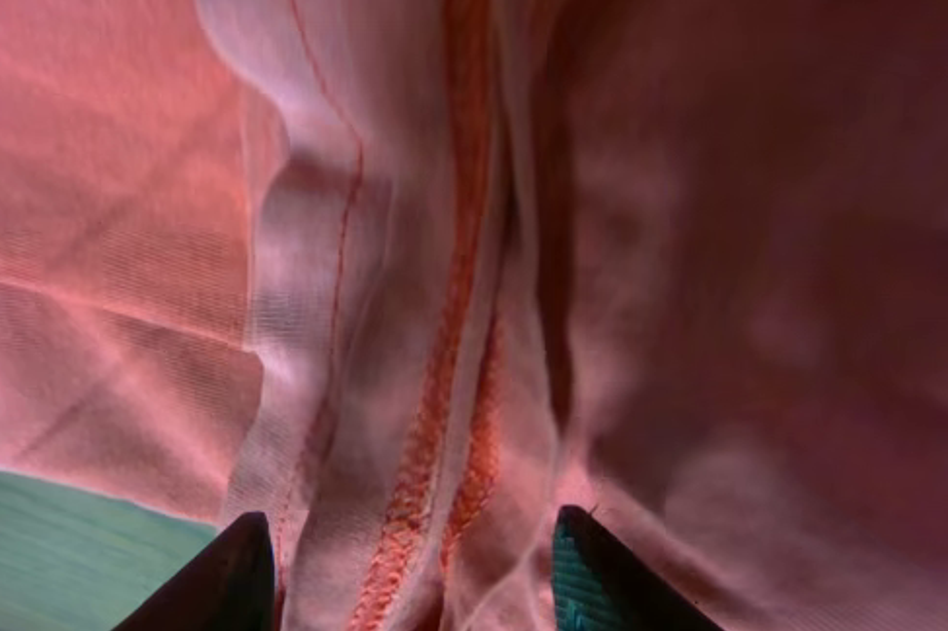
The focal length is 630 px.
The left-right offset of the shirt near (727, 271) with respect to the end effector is 1.7 in right.
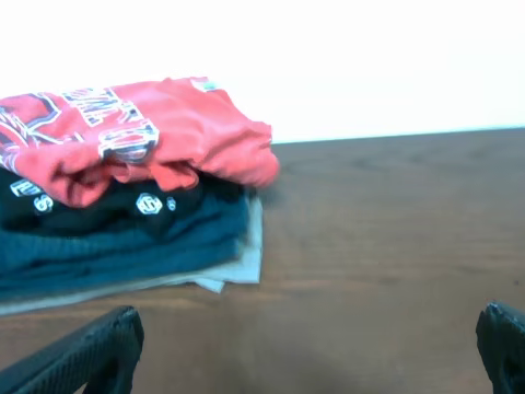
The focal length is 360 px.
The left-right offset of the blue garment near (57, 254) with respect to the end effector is 8.0 in left.
